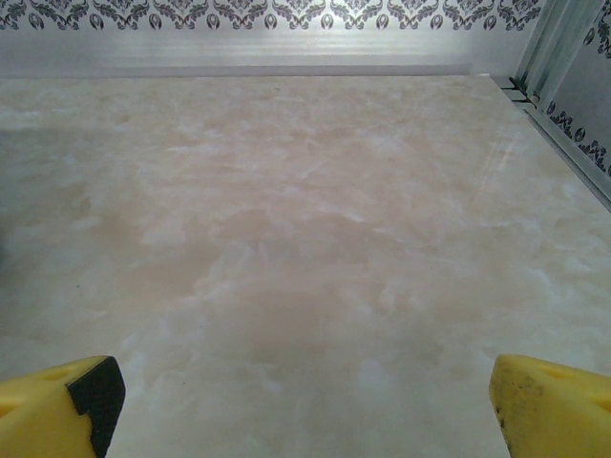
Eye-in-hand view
Seen from the camera, the spot at (26, 338) lies at a depth of 18.7 cm.
The straight-line distance between the spot at (333, 389) and the spot at (363, 201) is 13.3 cm.
From where the picture was taken, the spot at (191, 85) is about 37.7 cm away.
Relative to the camera, the spot at (187, 193) sits at a depth of 26.5 cm.
Relative to the camera, the spot at (165, 267) sits at a depth of 22.0 cm.
Out of the spot at (363, 201) and the spot at (333, 389), closest to the camera is the spot at (333, 389).
The photo places the spot at (52, 204) at a depth of 25.4 cm.
